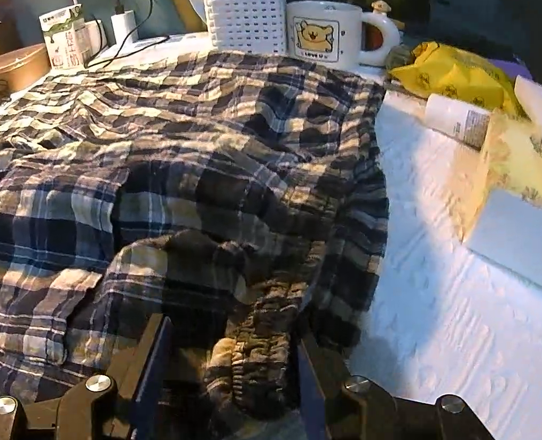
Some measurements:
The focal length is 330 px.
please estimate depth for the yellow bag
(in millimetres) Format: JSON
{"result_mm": 249}
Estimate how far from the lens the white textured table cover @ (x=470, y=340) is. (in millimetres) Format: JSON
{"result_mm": 132}
